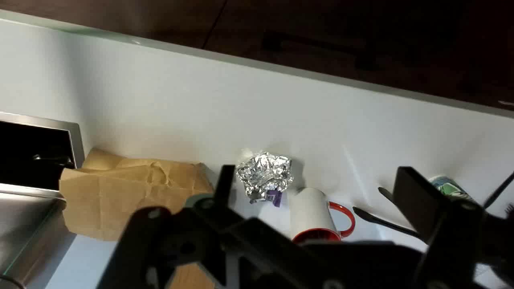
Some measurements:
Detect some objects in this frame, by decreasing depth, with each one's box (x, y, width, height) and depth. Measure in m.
1. black plastic utensil: [353, 207, 70, 34], 0.610 m
2. black plastic utensil: [483, 172, 31, 37], 0.596 m
3. purple wrapper: [266, 190, 16, 17], 0.568 m
4. crumpled aluminum foil: [236, 152, 58, 52], 0.530 m
5. white and red mug: [288, 187, 67, 57], 0.512 m
6. brown paper bag: [59, 149, 155, 139], 0.486 m

